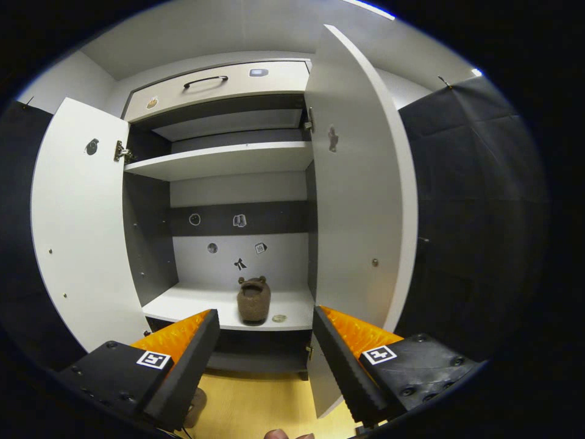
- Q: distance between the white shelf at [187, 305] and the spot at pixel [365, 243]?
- Roughly 0.531 meters
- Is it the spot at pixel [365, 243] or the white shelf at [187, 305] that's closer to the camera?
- The spot at pixel [365, 243]
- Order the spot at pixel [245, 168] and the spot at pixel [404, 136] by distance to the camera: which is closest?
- The spot at pixel [404, 136]
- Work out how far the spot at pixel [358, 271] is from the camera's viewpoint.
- Roughly 0.205 meters
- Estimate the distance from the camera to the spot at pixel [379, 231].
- Roughly 0.162 meters
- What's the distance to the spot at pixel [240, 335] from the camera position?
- Roughly 0.569 meters
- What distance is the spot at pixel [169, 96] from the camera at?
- Roughly 0.320 meters
